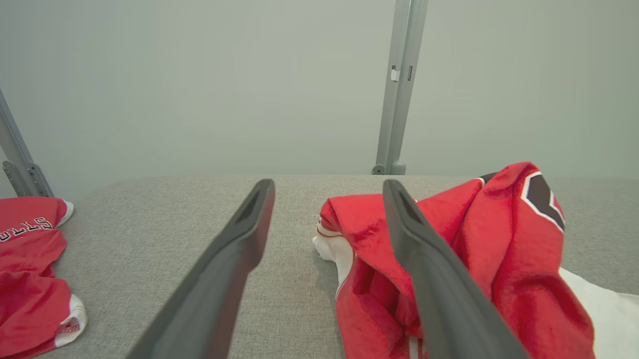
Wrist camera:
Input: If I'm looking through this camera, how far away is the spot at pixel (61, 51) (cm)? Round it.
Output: about 59 cm
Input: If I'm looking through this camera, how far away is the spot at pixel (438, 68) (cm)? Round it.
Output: about 64 cm
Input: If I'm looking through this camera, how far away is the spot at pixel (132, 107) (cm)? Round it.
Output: about 66 cm
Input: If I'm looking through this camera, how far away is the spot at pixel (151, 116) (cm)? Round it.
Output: about 67 cm
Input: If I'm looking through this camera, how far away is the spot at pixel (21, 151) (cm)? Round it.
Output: about 71 cm
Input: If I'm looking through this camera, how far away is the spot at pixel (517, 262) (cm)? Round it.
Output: about 15 cm
